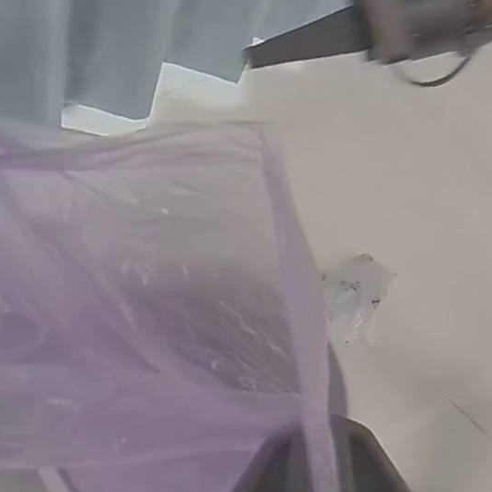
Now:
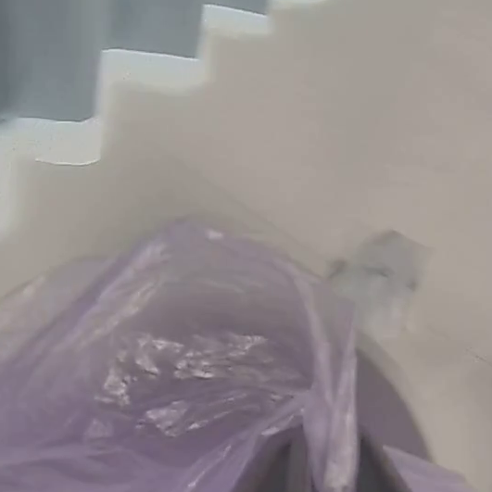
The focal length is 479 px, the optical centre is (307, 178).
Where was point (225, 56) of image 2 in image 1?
[260, 86]
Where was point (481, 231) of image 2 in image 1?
[448, 273]
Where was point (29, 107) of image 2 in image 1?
[95, 99]
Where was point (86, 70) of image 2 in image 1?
[147, 77]
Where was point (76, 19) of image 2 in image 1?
[148, 39]
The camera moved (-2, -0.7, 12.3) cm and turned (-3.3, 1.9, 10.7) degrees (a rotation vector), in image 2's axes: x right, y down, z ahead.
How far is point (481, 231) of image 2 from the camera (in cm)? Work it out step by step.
In image 1: (448, 273)
Lens distortion: too large to triangulate
Depth ≈ 67.4 cm
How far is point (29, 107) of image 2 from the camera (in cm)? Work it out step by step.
In image 1: (95, 99)
Lens distortion: too large to triangulate
Depth ≈ 49.9 cm
